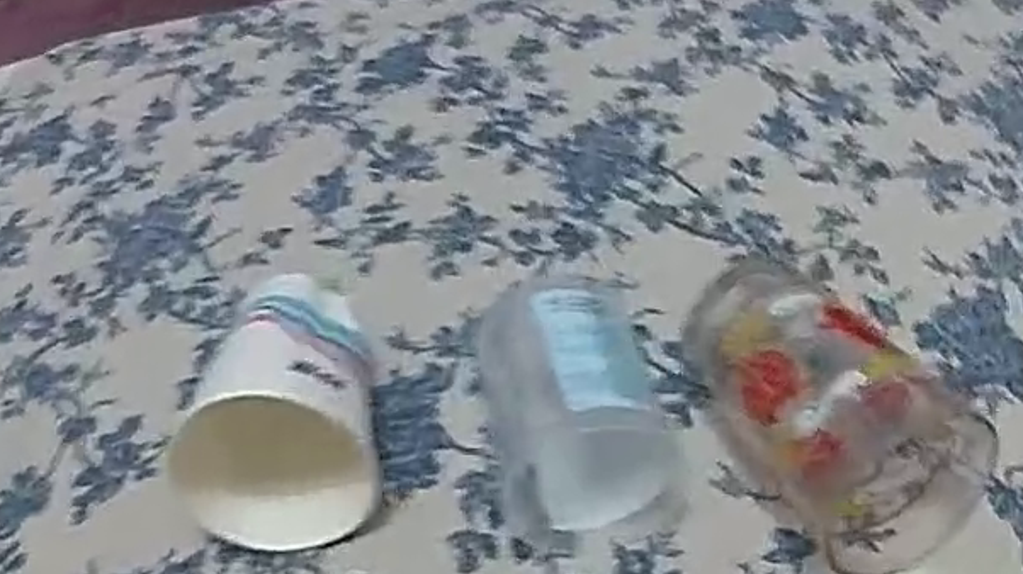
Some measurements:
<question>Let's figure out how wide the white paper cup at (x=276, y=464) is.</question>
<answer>63 millimetres</answer>
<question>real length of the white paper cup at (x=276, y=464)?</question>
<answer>95 millimetres</answer>
